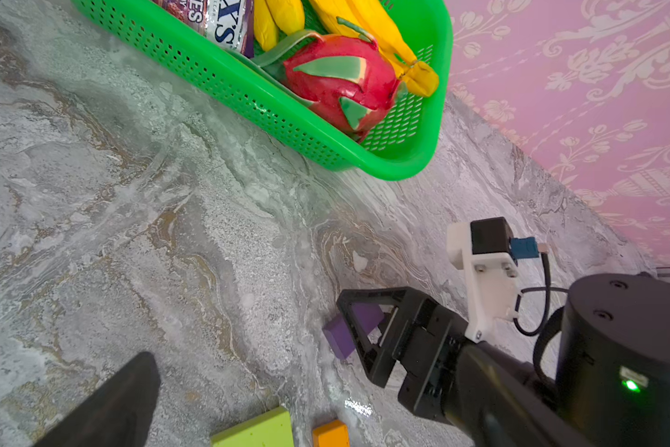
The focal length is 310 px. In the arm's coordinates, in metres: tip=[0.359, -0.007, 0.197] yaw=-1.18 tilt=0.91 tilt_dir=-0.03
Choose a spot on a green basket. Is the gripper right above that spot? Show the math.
Green basket: at (397, 151)
Where the gripper would land: (201, 327)
Offset right in the image ≈ 0.156 m
Offset up in the image ≈ 0.147 m
Image right, in the arm's axes = (cos(yaw), sin(yaw)) = (cos(-1.18), sin(-1.18)) = (0.381, -0.925)
Image up, in the arm's axes = (-sin(yaw), cos(yaw)) = (0.925, 0.381)
Move = offset right × image right + offset up × image up = 0.156 × (0.381, -0.925) + 0.147 × (0.925, 0.381) = (0.195, -0.088) m
Target = tip + move = (0.359, -0.007) + (0.195, -0.088) = (0.554, -0.095) m
Length of the move = √(0.195² + (-0.088)²) = 0.214 m
Lined up (within 0.02 m)? 0.214 ≥ 0.02, so no
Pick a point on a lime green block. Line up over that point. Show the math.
Lime green block: at (252, 445)
Where the gripper would land: (201, 327)
Offset right in the image ≈ 0.043 m
Offset up in the image ≈ -0.076 m
Image right, in the arm's axes = (cos(yaw), sin(yaw)) = (cos(-1.18), sin(-1.18)) = (0.381, -0.925)
Image up, in the arm's axes = (-sin(yaw), cos(yaw)) = (0.925, 0.381)
Move = offset right × image right + offset up × image up = 0.043 × (0.381, -0.925) + (-0.076) × (0.925, 0.381) = (-0.054, -0.069) m
Target = tip + move = (0.359, -0.007) + (-0.054, -0.069) = (0.305, -0.076) m
Length of the move = √((-0.054)² + (-0.069)²) = 0.088 m
Already lined up (within 0.02 m)? 0.088 ≥ 0.02, so no
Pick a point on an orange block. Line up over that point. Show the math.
Orange block: at (329, 436)
Where the gripper would land: (201, 327)
Offset right in the image ≈ 0.109 m
Offset up in the image ≈ -0.080 m
Image right, in the arm's axes = (cos(yaw), sin(yaw)) = (cos(-1.18), sin(-1.18)) = (0.381, -0.925)
Image up, in the arm's axes = (-sin(yaw), cos(yaw)) = (0.925, 0.381)
Move = offset right × image right + offset up × image up = 0.109 × (0.381, -0.925) + (-0.080) × (0.925, 0.381) = (-0.032, -0.131) m
Target = tip + move = (0.359, -0.007) + (-0.032, -0.131) = (0.327, -0.138) m
Length of the move = √((-0.032)² + (-0.131)²) = 0.135 m
Already lined up (within 0.02 m)? 0.135 ≥ 0.02, so no
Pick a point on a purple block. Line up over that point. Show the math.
Purple block: at (332, 334)
Where the gripper would land: (201, 327)
Offset right in the image ≈ 0.112 m
Offset up in the image ≈ -0.008 m
Image right, in the arm's axes = (cos(yaw), sin(yaw)) = (cos(-1.18), sin(-1.18)) = (0.381, -0.925)
Image up, in the arm's axes = (-sin(yaw), cos(yaw)) = (0.925, 0.381)
Move = offset right × image right + offset up × image up = 0.112 × (0.381, -0.925) + (-0.008) × (0.925, 0.381) = (0.035, -0.107) m
Target = tip + move = (0.359, -0.007) + (0.035, -0.107) = (0.394, -0.114) m
Length of the move = √(0.035² + (-0.107)²) = 0.113 m
Already lined up (within 0.02 m)? 0.113 ≥ 0.02, so no
